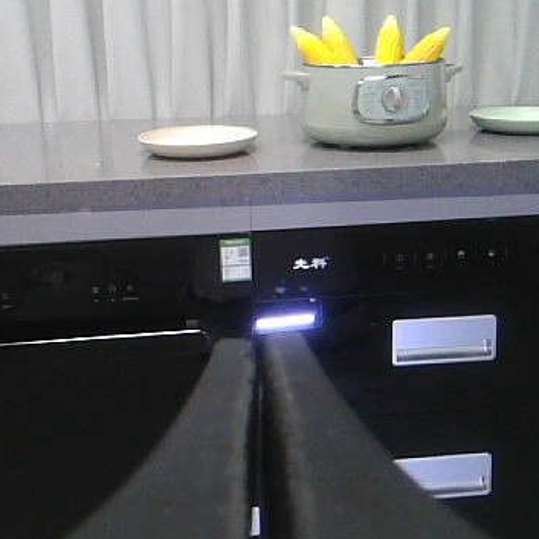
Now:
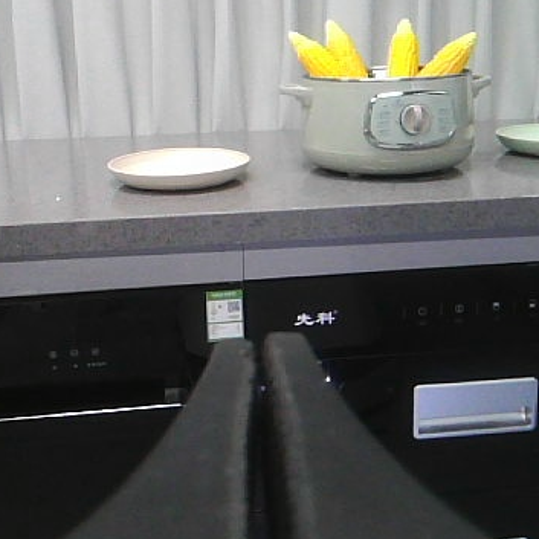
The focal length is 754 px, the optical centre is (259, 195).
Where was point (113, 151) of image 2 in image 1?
[139, 129]
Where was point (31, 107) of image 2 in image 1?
[65, 92]
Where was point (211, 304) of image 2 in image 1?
[224, 250]
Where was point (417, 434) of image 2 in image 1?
[396, 361]
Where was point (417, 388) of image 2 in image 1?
[395, 323]
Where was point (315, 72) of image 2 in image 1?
[312, 60]
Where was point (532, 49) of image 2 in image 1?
[509, 42]
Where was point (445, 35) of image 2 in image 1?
[430, 29]
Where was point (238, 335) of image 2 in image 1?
[247, 276]
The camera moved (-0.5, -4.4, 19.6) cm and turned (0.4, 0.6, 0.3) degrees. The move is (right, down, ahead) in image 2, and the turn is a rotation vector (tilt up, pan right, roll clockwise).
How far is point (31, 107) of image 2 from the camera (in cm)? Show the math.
In image 1: (65, 92)
Lens distortion: small
Without the rotation = (65, 92) rotated by (-0.4, -0.6, -0.3) degrees = (56, 98)
Shift in x = 56 - 31 = 25 px
Pixels from centre = 56 - 259 = -203 px
Depth = (focal length × move right - pixels from centre × move ahead) / shift = (754 × (-0.5) - (-203) × 19.6) / 25 = (-377 - (-3978.8)) / 25 = 3601.8 / 25 = 144.1 cm
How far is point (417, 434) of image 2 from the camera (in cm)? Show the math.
In image 1: (396, 361)
Lens distortion: small
Without the rotation = (396, 361) rotated by (-0.4, -0.6, -0.3) degrees = (389, 366)
Shift in y = 366 - 434 = -68 px
Pixels from centre = 366 - 195 = 171 px
Depth = (focal length × move down - pixels from centre × move ahead) / shift = (754 × (-4.4) - 171 × 19.6) / (-68) = (-3317.6 - 3351.6) / (-68) = -6669.2 / (-68) = 98.1 cm
